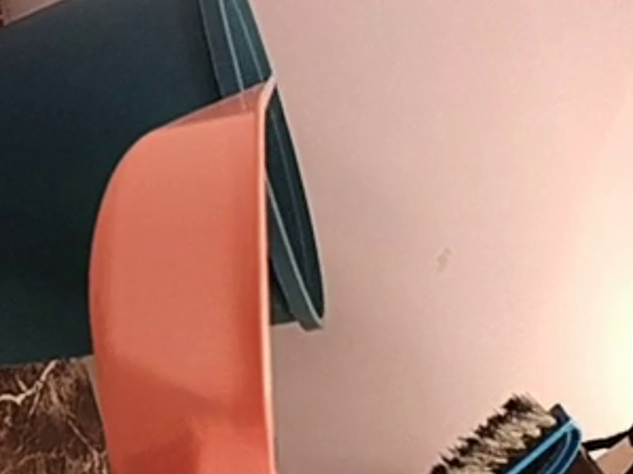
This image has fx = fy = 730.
> Estimate how far from the lens point [335, 318] is.
[A] 297.8 cm
[B] 191.4 cm
[C] 79.1 cm
[D] 123.1 cm
[C] 79.1 cm
> Estimate how far from the lens point [487, 307] is.
[A] 289.6 cm
[B] 187.1 cm
[C] 78.1 cm
[D] 120.9 cm
[C] 78.1 cm
> Estimate how far from the lens point [305, 339] is.
[A] 37.0 cm
[B] 17.2 cm
[C] 79.4 cm
[D] 170.5 cm
[C] 79.4 cm
